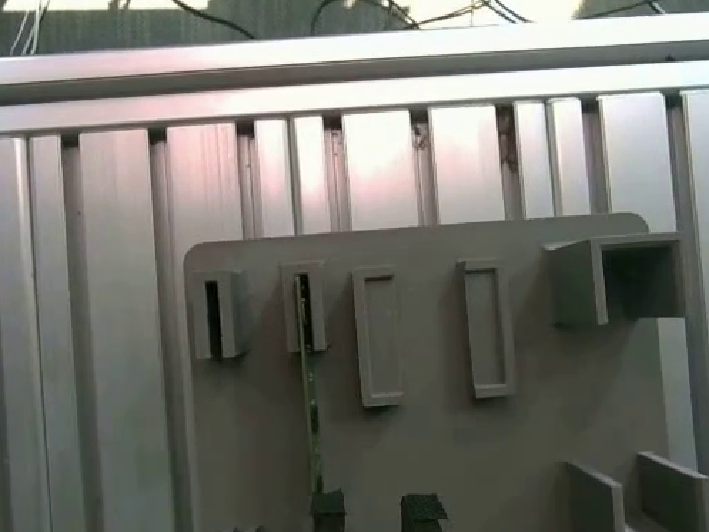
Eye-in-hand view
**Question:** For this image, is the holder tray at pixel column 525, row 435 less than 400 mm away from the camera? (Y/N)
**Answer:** Y

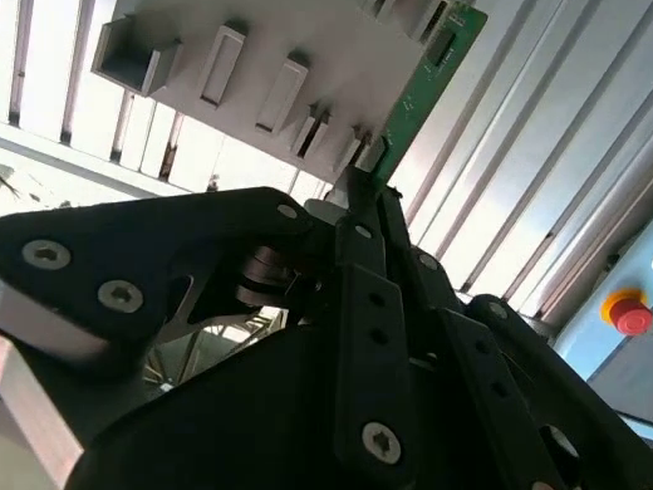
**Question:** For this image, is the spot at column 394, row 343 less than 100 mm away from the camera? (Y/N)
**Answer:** Y

